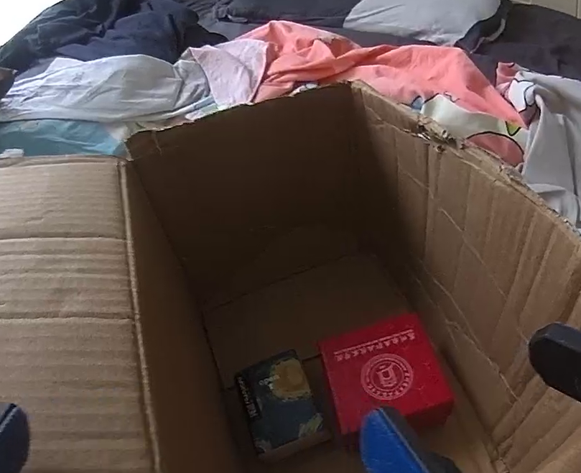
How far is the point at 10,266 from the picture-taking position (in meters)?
0.150

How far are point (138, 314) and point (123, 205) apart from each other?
7.5 centimetres

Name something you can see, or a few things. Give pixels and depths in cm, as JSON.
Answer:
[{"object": "red gift box", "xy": [383, 377], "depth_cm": 25.2}, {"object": "blue starry-print pack", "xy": [279, 405], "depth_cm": 25.8}, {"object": "open cardboard box", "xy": [39, 369], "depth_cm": 11.9}]

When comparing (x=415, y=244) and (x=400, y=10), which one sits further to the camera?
(x=400, y=10)

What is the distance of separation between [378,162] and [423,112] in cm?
17.4

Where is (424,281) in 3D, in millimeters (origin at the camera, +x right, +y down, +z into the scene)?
(96, 29, 305)

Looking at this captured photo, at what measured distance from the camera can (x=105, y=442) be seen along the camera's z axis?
0.358ft

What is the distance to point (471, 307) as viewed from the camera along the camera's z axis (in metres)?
0.251

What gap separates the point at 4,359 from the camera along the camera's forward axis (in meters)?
0.117

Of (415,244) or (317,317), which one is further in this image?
(317,317)

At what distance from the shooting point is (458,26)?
2.196ft

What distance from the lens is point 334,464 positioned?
0.804ft

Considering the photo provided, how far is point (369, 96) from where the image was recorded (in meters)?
0.269

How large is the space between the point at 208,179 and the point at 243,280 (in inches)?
3.79

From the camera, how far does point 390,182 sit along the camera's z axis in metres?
0.300

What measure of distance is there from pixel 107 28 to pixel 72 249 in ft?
2.109

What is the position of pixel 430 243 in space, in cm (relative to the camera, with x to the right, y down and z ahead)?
(9.2, 0.3, 28.0)

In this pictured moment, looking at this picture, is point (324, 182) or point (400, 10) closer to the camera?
point (324, 182)
